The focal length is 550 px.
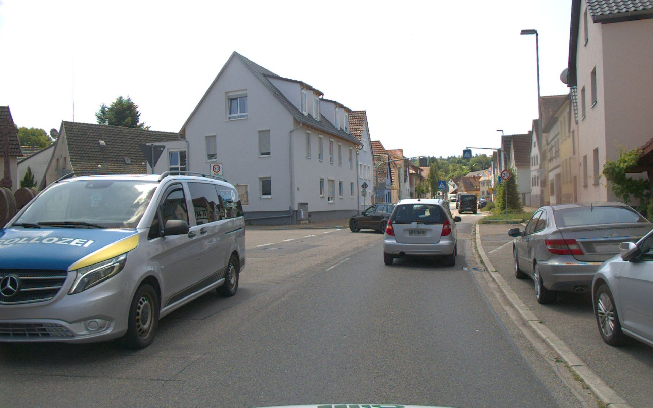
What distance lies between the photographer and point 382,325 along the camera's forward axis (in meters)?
6.91

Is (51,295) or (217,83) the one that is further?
(217,83)

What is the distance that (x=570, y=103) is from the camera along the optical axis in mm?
33133

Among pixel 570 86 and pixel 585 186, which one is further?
pixel 570 86

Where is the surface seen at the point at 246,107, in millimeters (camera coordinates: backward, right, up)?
(-38269, -5926, 6185)

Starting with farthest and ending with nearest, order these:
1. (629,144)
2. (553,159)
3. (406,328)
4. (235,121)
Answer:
(553,159) > (235,121) > (629,144) > (406,328)

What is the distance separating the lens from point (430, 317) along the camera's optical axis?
750 centimetres

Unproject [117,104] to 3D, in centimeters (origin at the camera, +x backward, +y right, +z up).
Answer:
(-7328, -2863, 1219)

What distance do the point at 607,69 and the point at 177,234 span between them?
16.3 meters

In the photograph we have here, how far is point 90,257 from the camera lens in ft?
18.8

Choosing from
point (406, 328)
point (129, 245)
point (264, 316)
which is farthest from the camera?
point (264, 316)

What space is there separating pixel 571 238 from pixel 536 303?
1234mm

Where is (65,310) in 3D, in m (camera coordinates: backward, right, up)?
(-5.65, -2.74, -1.08)

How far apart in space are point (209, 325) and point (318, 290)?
3.12 m

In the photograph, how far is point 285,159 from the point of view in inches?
1423

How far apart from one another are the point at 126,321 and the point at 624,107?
1732cm

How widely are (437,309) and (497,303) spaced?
1118 millimetres

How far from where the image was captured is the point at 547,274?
7.88 m

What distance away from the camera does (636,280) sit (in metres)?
5.13

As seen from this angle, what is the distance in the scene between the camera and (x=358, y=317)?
7.41 meters

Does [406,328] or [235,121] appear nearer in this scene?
[406,328]

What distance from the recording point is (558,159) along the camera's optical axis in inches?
1701

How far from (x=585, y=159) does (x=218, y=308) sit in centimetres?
2094
